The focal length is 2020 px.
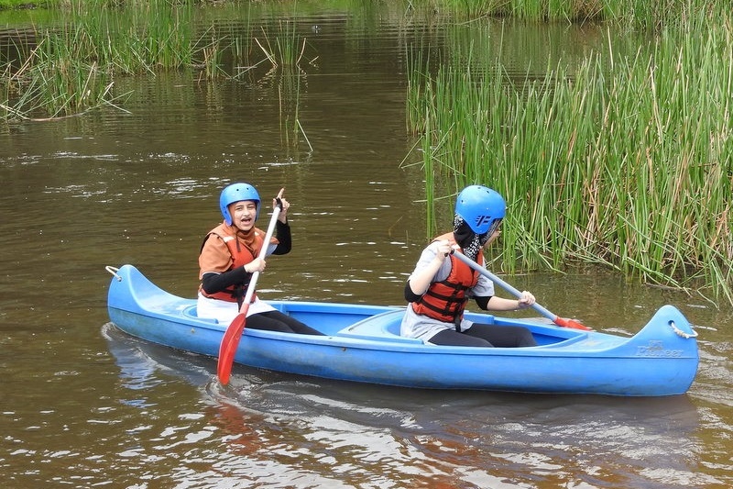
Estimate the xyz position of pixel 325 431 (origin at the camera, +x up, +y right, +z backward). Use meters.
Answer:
(-0.93, -0.20, -10.11)

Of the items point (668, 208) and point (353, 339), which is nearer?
point (353, 339)

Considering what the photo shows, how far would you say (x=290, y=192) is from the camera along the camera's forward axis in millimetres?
19580

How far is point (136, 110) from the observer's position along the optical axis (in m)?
27.4

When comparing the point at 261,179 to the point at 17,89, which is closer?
the point at 261,179

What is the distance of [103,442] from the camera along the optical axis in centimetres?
991

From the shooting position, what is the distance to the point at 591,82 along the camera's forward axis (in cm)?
1447

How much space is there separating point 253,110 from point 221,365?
16304 millimetres

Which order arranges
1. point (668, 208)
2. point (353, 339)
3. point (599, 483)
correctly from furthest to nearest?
point (668, 208)
point (353, 339)
point (599, 483)

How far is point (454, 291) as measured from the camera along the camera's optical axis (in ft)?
36.2

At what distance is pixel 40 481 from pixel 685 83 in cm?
652

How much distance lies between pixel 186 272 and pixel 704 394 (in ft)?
18.7

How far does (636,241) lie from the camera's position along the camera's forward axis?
45.5 ft

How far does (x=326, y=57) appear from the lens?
3630 cm

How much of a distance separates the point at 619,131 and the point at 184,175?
315 inches

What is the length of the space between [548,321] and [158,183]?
9.20 m

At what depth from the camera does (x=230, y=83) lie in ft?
104

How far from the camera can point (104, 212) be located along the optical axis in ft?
60.3

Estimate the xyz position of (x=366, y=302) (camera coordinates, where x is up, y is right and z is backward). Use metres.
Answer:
(-0.39, 0.00, -13.79)

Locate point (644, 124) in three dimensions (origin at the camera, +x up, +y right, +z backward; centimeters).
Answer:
(81, 188, -1369)

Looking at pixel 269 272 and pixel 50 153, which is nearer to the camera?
pixel 269 272

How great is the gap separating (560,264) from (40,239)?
459 centimetres

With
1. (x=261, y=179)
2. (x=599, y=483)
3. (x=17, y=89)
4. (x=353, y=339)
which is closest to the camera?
(x=599, y=483)
